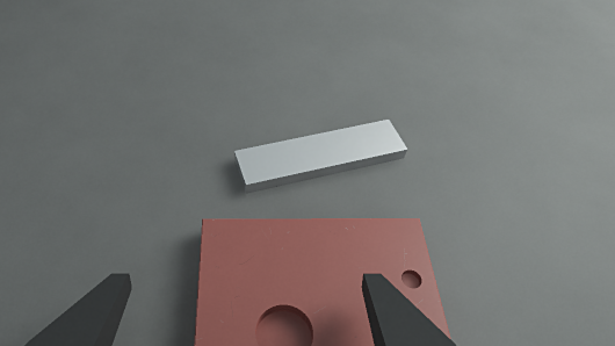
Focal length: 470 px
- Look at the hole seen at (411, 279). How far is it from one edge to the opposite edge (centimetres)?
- around 0.8 cm
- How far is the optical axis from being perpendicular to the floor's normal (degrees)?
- around 51°
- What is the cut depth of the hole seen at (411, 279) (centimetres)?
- around 0.3 cm
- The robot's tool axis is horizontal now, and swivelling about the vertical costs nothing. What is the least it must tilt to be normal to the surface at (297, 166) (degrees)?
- around 89°
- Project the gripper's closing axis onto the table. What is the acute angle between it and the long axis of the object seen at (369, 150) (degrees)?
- around 17°
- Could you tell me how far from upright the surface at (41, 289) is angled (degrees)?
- around 90°
